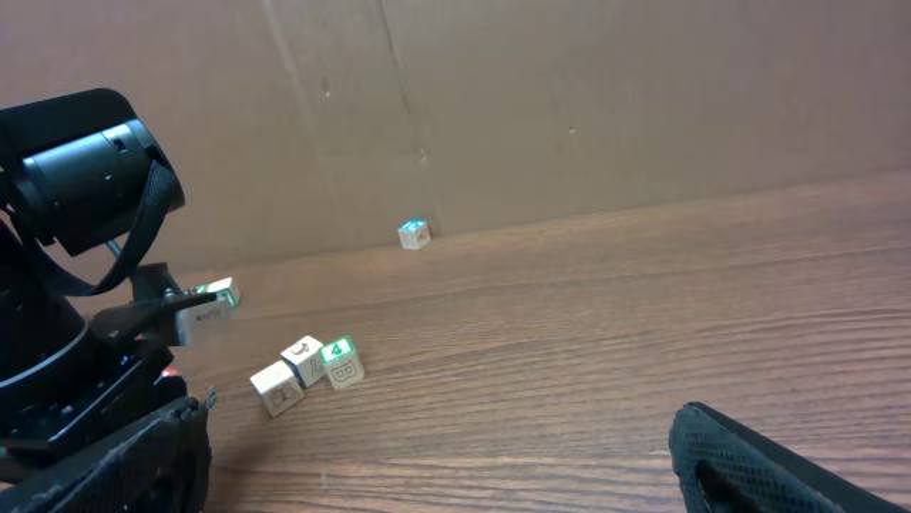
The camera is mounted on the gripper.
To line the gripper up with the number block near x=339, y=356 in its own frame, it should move 9.8 cm to the left and 17.3 cm down.
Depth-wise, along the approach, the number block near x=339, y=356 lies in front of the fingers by 25.1 cm.
